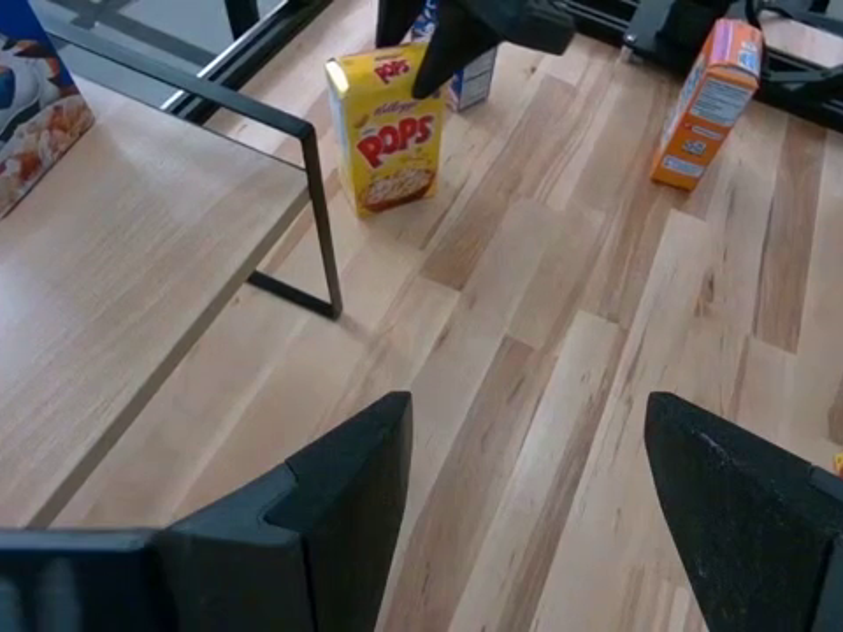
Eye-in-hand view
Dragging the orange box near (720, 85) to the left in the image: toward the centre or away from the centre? Toward the centre.
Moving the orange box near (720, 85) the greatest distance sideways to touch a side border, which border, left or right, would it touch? Left.
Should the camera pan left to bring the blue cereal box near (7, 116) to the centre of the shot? Yes.
